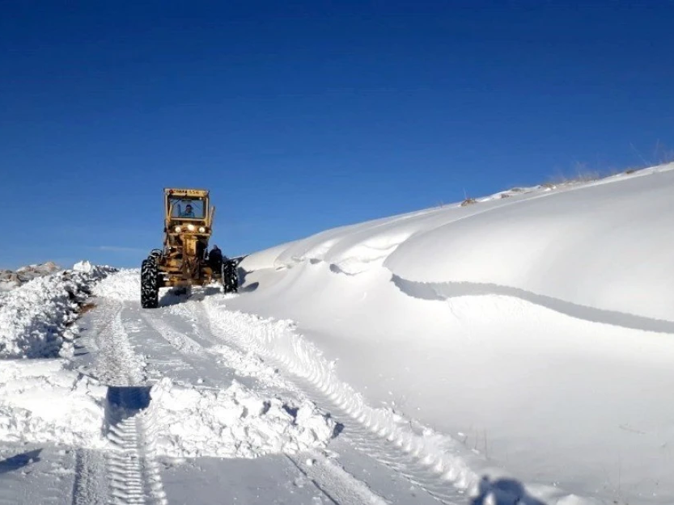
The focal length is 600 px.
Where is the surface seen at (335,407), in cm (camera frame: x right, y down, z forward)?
(-2, 171, 655)

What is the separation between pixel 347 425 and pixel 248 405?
1000mm

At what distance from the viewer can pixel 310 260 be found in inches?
650

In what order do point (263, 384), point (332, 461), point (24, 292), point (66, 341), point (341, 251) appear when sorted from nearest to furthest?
point (332, 461)
point (263, 384)
point (66, 341)
point (341, 251)
point (24, 292)

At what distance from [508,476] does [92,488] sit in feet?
9.86

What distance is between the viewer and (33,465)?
448cm

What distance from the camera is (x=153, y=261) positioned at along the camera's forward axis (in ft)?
53.7

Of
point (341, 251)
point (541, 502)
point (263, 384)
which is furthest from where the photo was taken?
point (341, 251)

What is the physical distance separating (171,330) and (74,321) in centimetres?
261

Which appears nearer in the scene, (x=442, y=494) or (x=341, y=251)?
(x=442, y=494)

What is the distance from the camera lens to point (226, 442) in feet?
16.9

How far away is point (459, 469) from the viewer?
4643 millimetres

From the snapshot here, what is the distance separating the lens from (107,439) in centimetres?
508

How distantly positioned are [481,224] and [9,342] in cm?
733

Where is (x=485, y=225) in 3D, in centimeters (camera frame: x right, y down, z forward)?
(221, -41, 899)

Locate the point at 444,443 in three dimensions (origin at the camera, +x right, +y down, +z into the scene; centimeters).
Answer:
(91, 162, 505)

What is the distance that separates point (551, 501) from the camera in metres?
4.00

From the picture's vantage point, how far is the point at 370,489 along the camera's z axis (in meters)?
4.36

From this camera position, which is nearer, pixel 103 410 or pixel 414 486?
pixel 414 486

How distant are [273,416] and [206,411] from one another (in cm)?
65

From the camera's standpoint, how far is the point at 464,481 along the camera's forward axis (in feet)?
14.8

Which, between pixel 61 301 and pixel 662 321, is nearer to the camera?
pixel 662 321

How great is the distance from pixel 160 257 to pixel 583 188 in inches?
440
